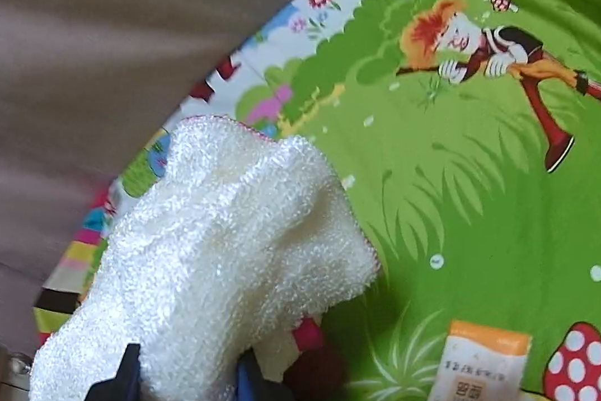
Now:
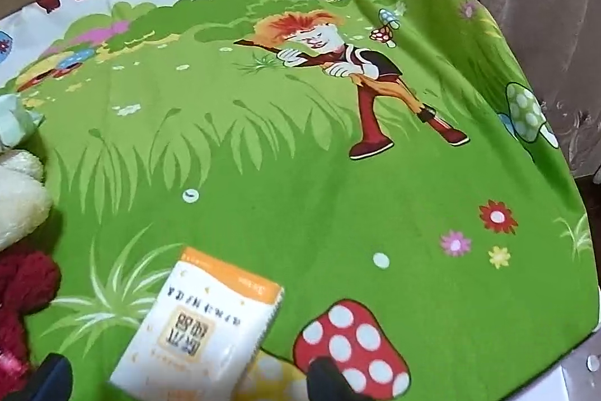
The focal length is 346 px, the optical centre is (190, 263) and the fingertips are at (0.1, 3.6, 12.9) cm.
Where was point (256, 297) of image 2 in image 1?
[513, 351]
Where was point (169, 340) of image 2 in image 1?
out of view
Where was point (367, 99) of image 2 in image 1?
[534, 92]
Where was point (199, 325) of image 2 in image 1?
[474, 388]
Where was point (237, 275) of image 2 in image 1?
[496, 336]
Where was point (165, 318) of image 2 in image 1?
[448, 388]
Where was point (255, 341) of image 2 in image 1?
[516, 389]
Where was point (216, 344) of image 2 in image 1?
[489, 400]
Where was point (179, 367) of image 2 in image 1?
out of view
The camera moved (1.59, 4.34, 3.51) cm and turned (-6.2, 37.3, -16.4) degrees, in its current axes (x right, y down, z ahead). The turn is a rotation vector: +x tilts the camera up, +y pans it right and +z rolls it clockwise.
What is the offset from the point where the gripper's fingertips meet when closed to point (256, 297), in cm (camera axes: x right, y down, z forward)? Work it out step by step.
In image 1: (513, 351)
Lens distortion: too large to triangulate
Estimated depth ≈ 14.9 cm
Right of the camera = (x - centre x) * depth / focal length = (256 - 190) * 14.9 / 346 = 2.8 cm
Down from the camera = (y - centre y) * depth / focal length = (297 - 263) * 14.9 / 346 = 1.5 cm
Offset = (right, down, depth) - fingertips = (2.8, 1.5, 14.9) - (0.1, 3.6, 12.9) = (2.7, -2.1, 2.0) cm
Would the fingertips close on that exact spot? no
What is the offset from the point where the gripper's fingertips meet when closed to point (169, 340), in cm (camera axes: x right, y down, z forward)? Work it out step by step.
In image 1: out of view, so can't triangulate
Estimated depth ≈ 14.7 cm
Right of the camera = (x - centre x) * depth / focal length = (169 - 190) * 14.7 / 346 = -0.9 cm
Down from the camera = (y - centre y) * depth / focal length = (340 - 263) * 14.7 / 346 = 3.3 cm
Offset = (right, down, depth) - fingertips = (-0.9, 3.3, 14.7) - (0.1, 3.6, 12.9) = (-1.0, -0.3, 1.8) cm
Would the fingertips close on that exact spot? no
